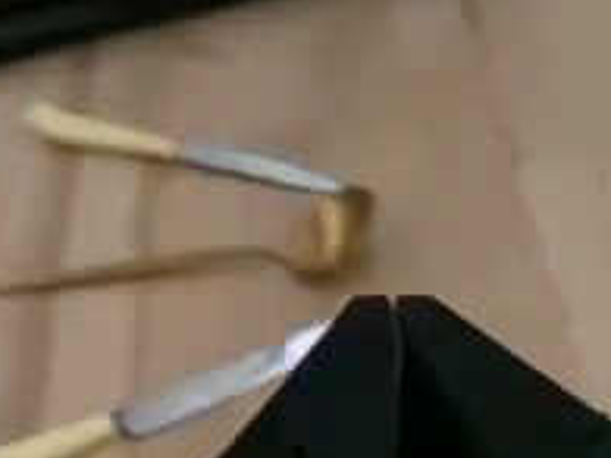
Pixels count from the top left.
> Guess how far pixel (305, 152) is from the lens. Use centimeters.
55.0 cm
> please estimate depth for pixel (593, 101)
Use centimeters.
52.2 cm
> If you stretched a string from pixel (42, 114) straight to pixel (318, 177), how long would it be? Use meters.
0.197 m
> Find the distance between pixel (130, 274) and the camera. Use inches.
20.2 in
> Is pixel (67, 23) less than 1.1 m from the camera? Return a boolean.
true
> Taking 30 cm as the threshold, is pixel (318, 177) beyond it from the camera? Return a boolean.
true
